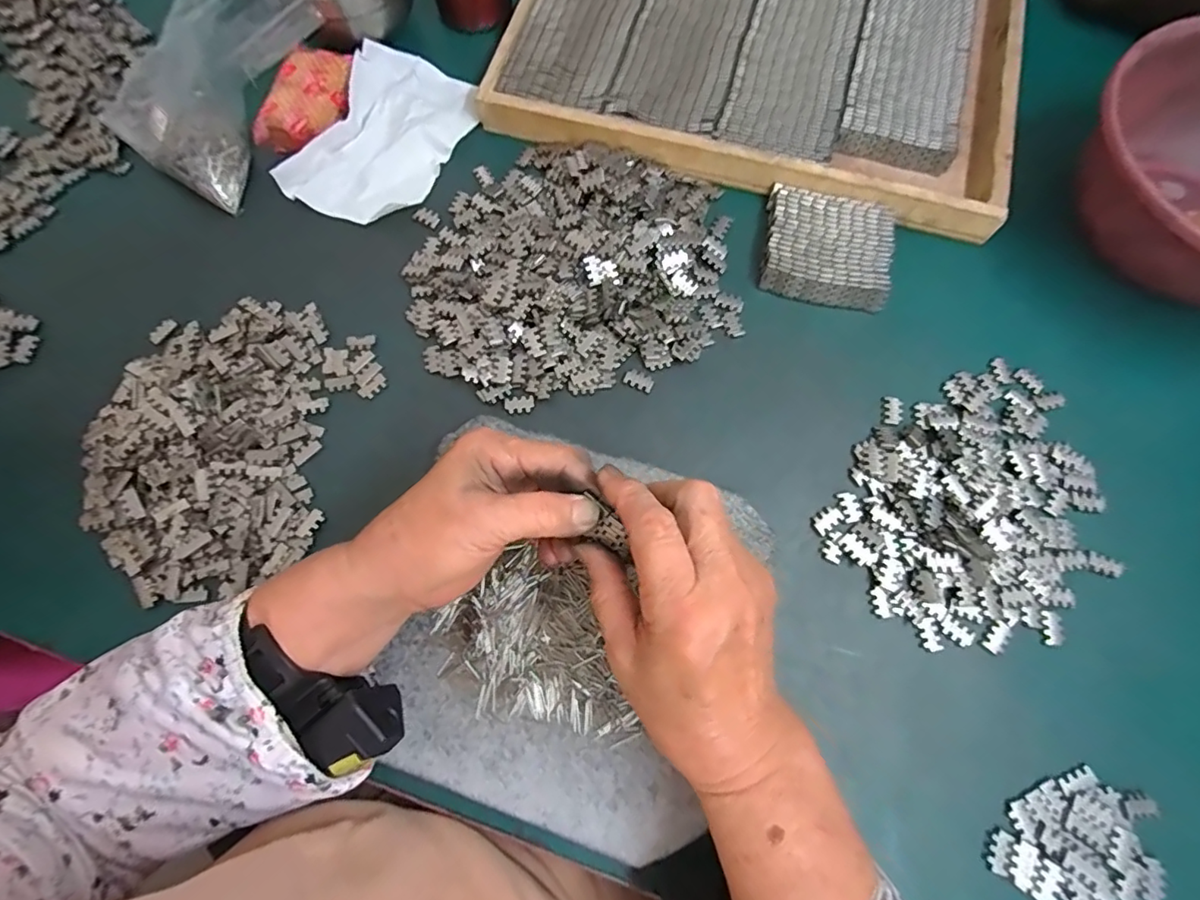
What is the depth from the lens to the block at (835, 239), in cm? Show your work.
Edges: (765, 237), (891, 263)
Physical size parallel to the image plane: about 9.4 cm
Size in pixels = sqrt((891 - 765)^2 + (263 - 237)^2) = 129 px
Focal length: about 550 px
Distance from the camera = focal length * physical size / size in pixels = 550 * 9.4 / 129 = 40.1 cm
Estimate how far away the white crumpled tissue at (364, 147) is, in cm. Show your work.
Edges: (434, 65), (326, 215)
Physical size parallel to the image plane: about 14.3 cm
Size in pixels = sqrt((434 - 326)^2 + (215 - 65)^2) = 185 px
Distance from the camera = focal length * physical size / size in pixels = 550 * 14.3 / 185 = 42.5 cm
